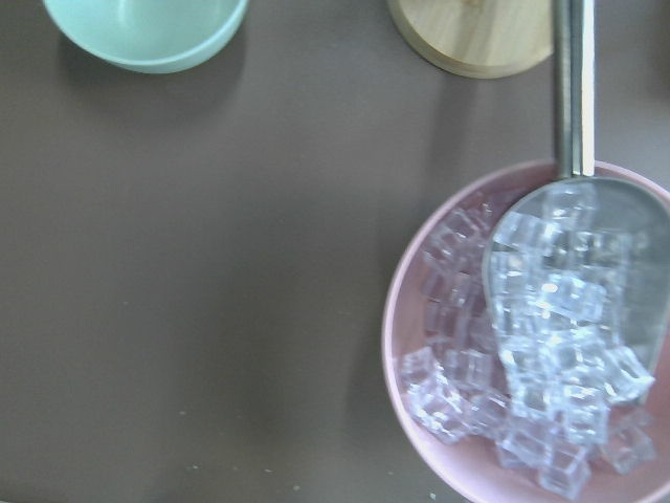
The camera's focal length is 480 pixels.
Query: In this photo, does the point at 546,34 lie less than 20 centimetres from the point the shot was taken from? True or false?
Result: false
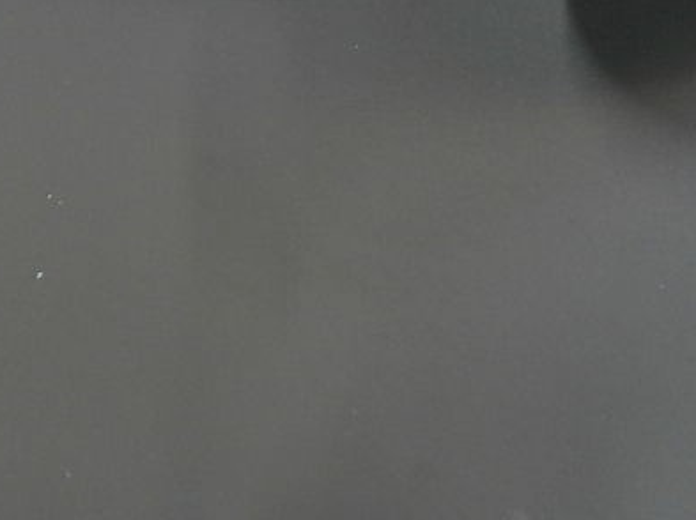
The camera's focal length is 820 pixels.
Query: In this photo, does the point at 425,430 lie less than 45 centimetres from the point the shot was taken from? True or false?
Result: true
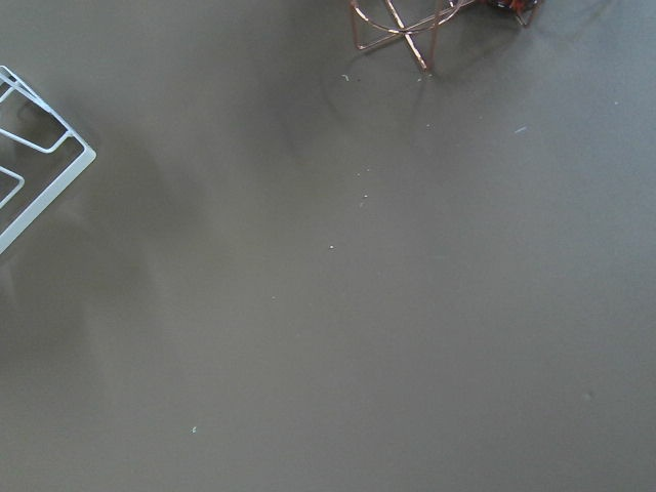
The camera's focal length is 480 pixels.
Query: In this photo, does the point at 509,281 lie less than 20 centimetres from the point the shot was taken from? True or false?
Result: false
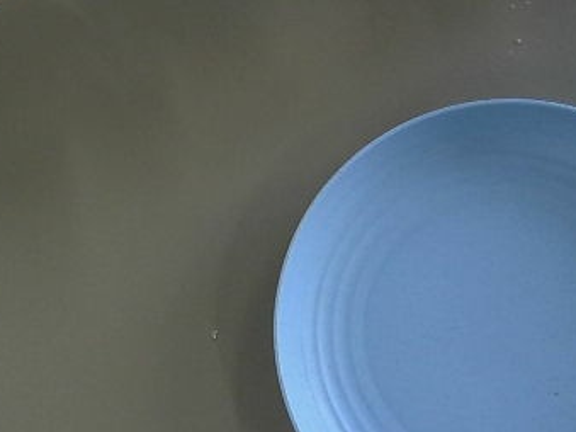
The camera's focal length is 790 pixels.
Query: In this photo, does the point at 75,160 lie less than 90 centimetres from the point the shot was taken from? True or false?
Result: true
